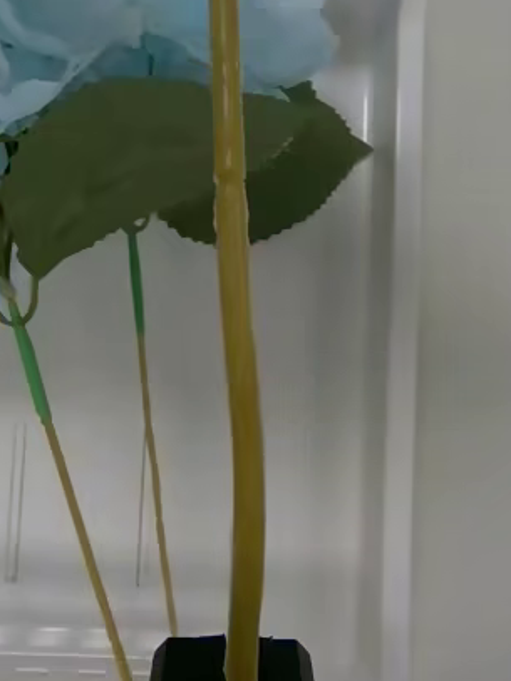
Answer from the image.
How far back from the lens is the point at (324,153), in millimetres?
318 mm.
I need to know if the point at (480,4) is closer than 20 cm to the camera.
No.
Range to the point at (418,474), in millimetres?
332 mm.
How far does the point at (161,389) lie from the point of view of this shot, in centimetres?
31.7 cm.
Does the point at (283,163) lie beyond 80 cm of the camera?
No.
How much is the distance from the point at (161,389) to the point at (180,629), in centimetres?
11.4 cm.
